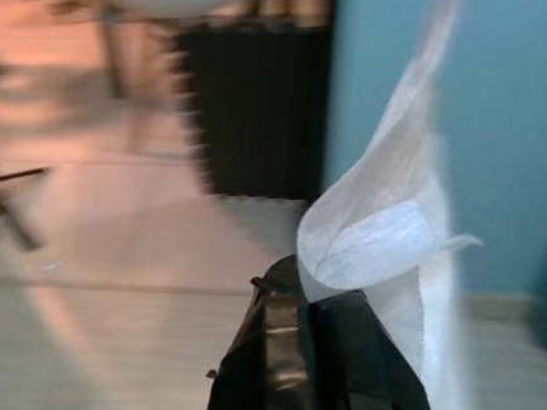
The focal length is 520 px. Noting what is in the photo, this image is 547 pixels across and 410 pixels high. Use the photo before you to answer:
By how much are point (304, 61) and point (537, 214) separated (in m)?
0.471

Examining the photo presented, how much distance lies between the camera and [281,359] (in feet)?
0.222

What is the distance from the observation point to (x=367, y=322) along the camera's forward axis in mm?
74

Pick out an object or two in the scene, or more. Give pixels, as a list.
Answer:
- crumpled white tissue (394,205)

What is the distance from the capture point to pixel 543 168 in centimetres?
83.4

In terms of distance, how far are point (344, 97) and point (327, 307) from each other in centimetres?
71.5

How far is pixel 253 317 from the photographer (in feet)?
0.255

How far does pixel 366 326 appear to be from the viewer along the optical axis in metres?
0.074

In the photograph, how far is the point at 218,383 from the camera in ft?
0.247

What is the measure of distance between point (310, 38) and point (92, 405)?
2.411 feet

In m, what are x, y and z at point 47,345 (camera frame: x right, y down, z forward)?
(-0.435, 0.271, 0.975)

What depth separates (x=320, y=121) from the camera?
800 mm

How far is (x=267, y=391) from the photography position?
64 millimetres

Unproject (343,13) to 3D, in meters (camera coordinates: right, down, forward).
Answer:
(0.091, -0.252, 0.687)
